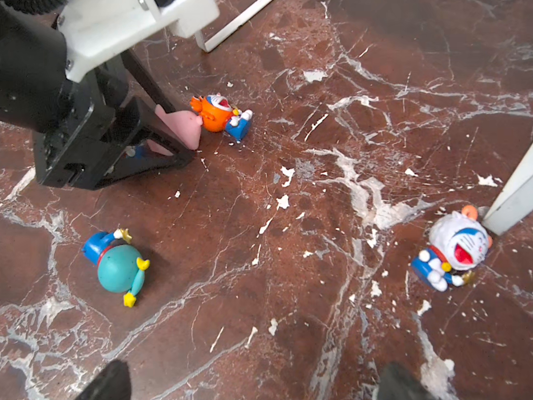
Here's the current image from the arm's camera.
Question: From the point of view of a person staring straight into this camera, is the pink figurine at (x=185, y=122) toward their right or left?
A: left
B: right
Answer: B

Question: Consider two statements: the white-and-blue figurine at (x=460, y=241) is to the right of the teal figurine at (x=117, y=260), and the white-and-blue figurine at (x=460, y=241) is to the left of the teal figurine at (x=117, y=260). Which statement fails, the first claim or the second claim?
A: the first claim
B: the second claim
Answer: B

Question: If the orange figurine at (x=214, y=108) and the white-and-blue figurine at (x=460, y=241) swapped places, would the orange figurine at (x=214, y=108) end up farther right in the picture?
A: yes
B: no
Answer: A

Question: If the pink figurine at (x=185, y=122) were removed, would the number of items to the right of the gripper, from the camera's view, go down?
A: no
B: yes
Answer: A

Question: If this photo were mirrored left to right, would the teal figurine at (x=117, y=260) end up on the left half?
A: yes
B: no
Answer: B

